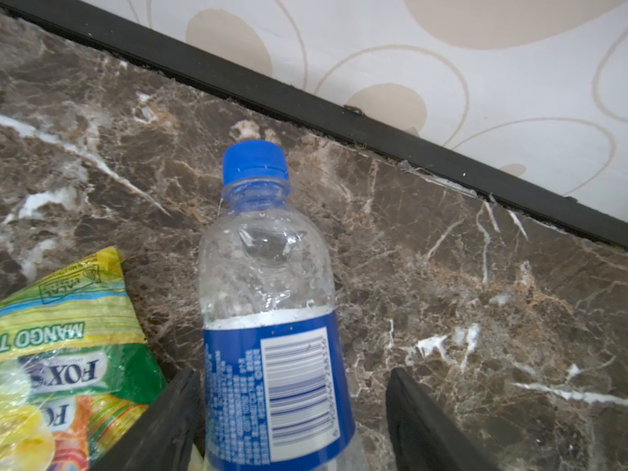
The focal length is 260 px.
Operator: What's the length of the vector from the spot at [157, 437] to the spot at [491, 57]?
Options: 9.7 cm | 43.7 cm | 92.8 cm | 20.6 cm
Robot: 20.6 cm
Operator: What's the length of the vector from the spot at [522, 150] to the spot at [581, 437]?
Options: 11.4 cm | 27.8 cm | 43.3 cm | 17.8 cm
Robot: 17.8 cm
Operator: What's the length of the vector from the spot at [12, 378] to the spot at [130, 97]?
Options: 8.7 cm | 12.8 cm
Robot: 12.8 cm
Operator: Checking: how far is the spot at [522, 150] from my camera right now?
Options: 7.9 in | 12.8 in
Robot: 7.9 in
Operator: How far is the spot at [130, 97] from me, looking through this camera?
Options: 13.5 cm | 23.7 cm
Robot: 13.5 cm
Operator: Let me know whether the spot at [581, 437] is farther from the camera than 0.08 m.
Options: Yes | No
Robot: Yes
